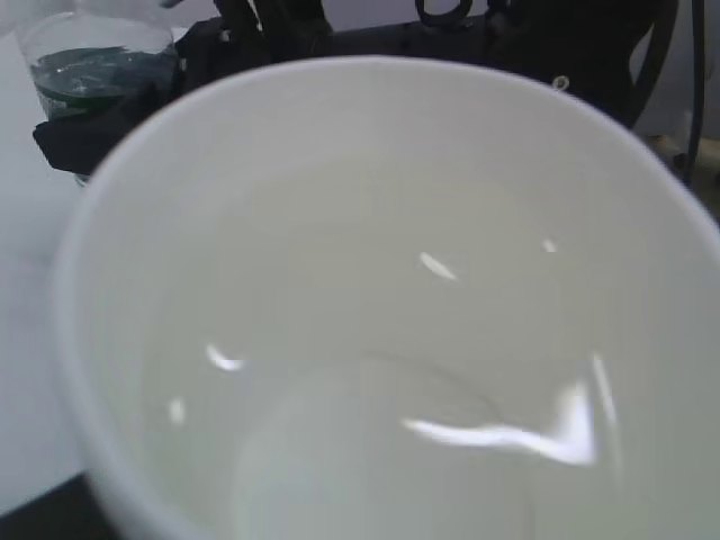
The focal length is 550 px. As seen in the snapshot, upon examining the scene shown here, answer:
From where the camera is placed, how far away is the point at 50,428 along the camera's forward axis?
235 millimetres

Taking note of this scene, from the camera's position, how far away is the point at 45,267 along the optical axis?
0.305 metres

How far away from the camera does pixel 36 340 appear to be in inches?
10.56

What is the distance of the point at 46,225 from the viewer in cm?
33.1

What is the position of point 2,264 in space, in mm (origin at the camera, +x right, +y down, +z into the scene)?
(-194, 7, 304)

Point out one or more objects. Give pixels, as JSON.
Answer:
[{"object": "water", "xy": [450, 417]}]

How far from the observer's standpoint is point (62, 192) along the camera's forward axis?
355mm

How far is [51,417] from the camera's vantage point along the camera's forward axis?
0.783 ft

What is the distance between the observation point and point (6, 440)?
230 mm

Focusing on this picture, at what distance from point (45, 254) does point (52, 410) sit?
0.107 metres

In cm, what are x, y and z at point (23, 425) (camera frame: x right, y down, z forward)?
(-14.2, 7.3, 23.5)

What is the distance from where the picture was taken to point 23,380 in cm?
25.1

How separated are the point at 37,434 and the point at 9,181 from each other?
198 mm
